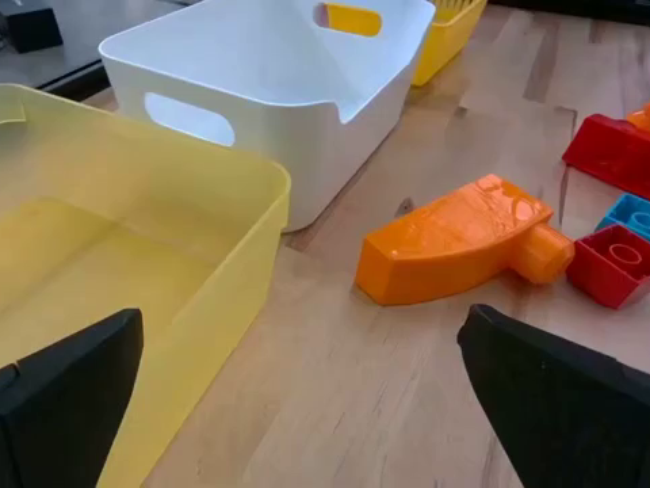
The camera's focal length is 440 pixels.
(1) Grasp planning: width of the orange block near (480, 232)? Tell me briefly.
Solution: The physical width of the orange block near (480, 232) comes out to 4.9 cm.
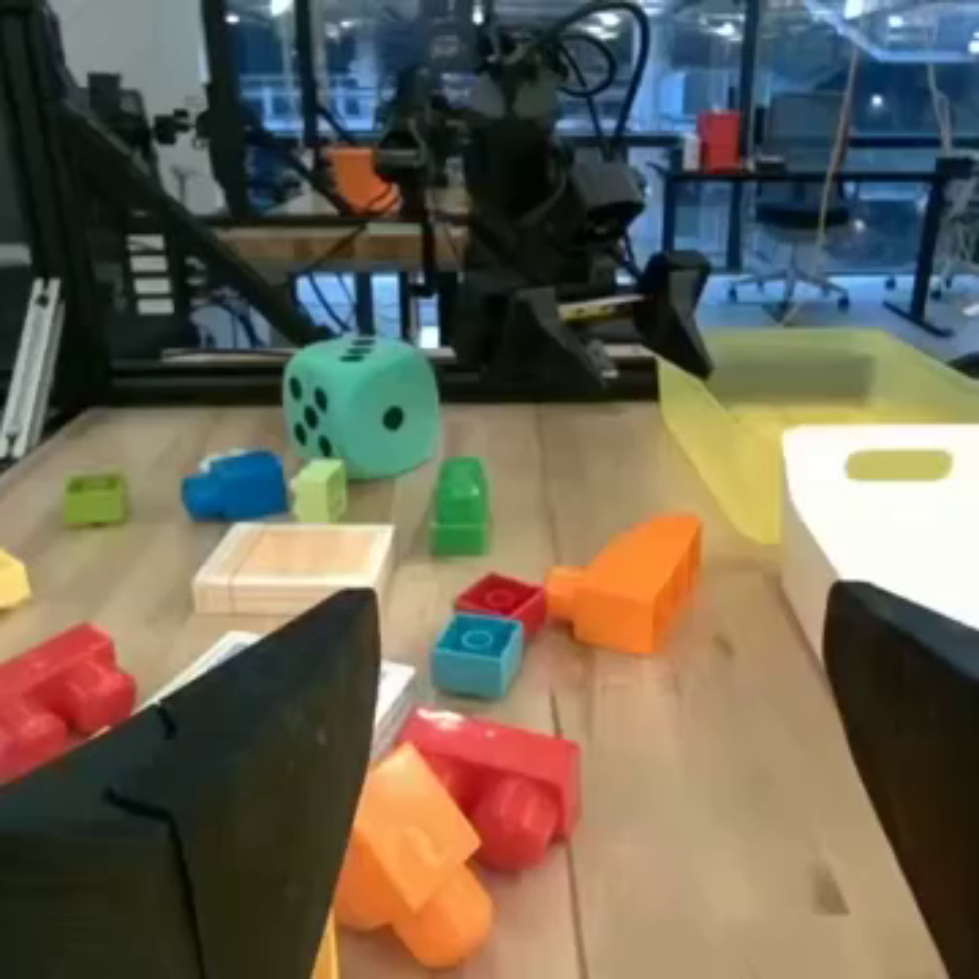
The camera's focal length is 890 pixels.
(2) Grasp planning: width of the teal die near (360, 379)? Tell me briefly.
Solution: The physical width of the teal die near (360, 379) comes out to 10.5 cm.
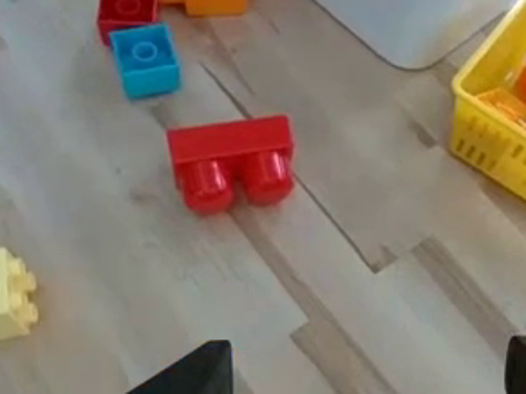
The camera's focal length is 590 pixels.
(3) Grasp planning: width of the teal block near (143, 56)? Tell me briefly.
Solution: The physical width of the teal block near (143, 56) comes out to 3.2 cm.
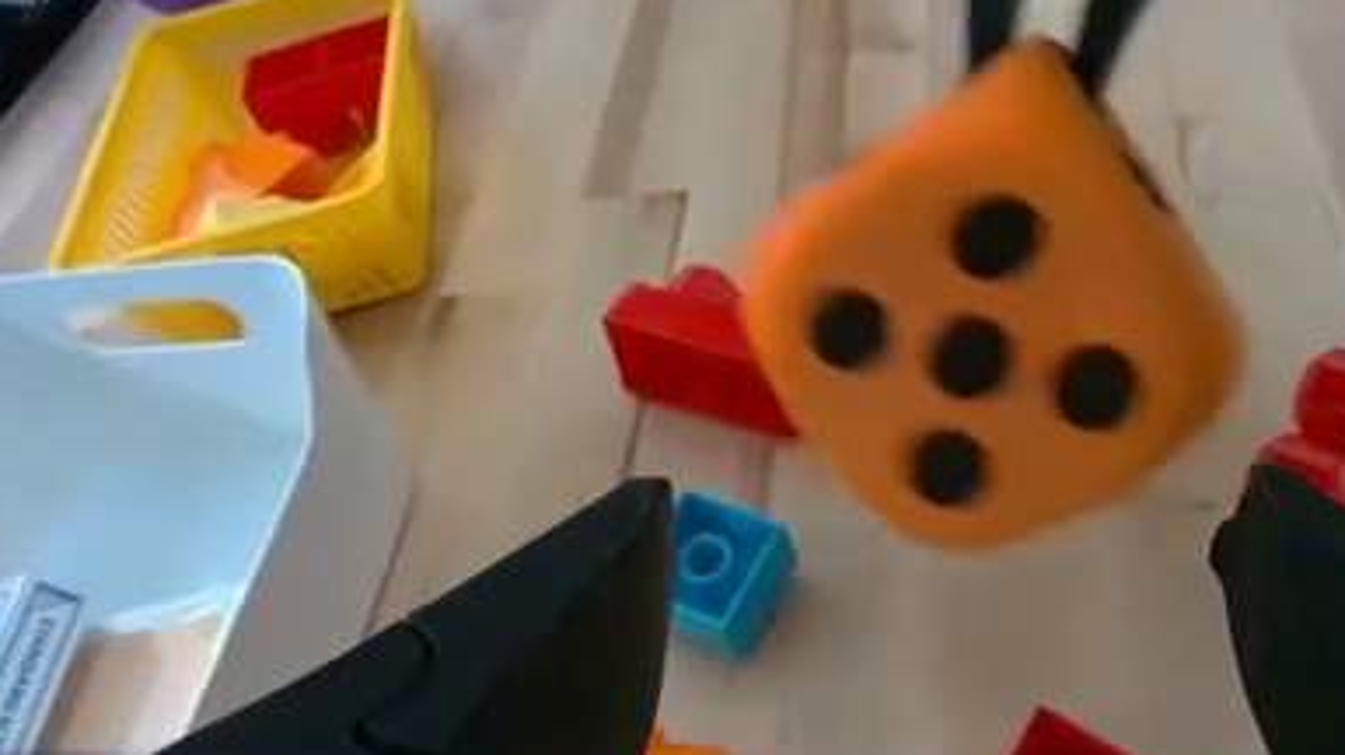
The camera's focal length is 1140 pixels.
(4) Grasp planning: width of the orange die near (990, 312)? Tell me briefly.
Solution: The physical width of the orange die near (990, 312) comes out to 7.7 cm.
